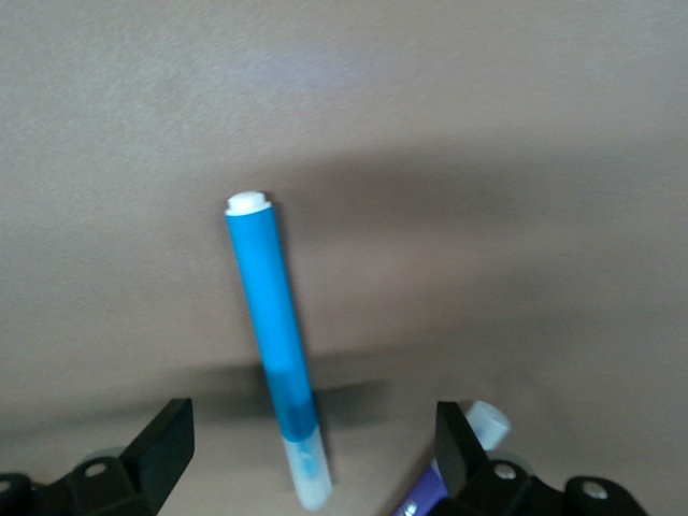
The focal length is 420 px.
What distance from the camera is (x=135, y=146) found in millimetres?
143

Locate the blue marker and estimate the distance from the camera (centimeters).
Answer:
(273, 334), 15.3 centimeters

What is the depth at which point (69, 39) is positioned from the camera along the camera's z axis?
13.4cm

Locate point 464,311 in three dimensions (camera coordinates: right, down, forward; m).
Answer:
(0.046, 0.020, 0.163)

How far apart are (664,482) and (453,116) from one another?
19.2cm

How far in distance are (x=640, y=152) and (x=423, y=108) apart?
81 mm

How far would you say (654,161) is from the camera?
5.90 inches

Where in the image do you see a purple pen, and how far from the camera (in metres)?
[423, 495], 0.179 metres

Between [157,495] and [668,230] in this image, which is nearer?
[157,495]

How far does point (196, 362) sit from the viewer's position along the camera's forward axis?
16.6 centimetres

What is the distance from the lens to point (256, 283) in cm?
14.6

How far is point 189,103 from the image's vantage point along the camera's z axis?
140mm

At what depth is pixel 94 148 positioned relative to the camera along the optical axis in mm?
143

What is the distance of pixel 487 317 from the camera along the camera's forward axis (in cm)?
16.4

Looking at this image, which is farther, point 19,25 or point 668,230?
point 668,230

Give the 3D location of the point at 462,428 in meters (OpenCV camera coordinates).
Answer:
(0.036, 0.052, 0.127)

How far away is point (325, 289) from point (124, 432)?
0.106 metres

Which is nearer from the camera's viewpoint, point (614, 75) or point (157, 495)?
point (157, 495)

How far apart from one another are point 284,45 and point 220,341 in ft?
0.362
